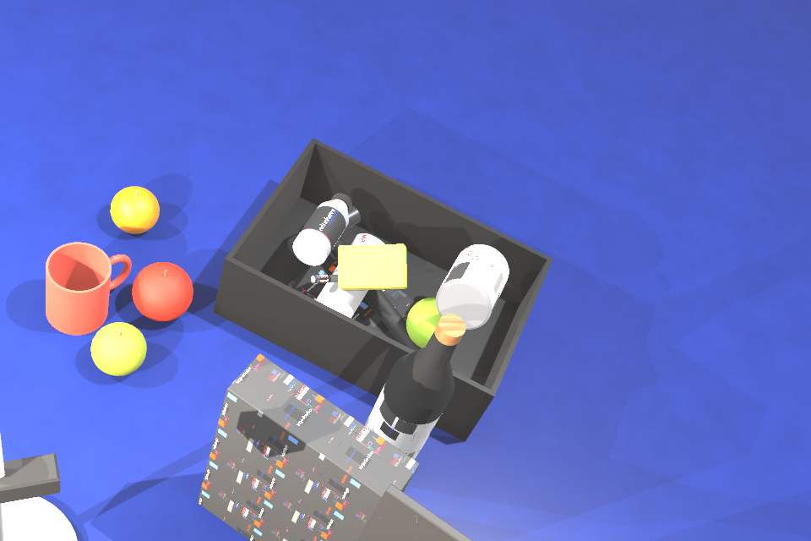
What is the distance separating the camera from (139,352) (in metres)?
1.303

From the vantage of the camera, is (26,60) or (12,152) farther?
(26,60)

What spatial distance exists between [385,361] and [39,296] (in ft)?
1.498

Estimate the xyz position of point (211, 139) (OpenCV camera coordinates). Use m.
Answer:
(-0.295, -0.199, 1.611)

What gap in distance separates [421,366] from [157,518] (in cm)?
36.1

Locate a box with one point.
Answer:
(295,462)

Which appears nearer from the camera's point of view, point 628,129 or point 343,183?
point 343,183

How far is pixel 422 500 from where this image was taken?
1339 mm

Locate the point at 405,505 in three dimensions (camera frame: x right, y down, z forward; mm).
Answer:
(0, 188, 844)

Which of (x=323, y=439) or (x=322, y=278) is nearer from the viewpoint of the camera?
(x=323, y=439)

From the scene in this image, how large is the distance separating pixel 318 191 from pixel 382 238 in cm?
11.7

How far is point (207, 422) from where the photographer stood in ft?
4.346

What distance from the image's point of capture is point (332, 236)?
1.406m

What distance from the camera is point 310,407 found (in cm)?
106.6

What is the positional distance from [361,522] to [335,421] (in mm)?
110

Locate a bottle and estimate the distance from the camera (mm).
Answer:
[323,230], 1397 mm

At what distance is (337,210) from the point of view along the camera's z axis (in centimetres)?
143.6

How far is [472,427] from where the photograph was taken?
1.378m

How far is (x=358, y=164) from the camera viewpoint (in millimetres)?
1494
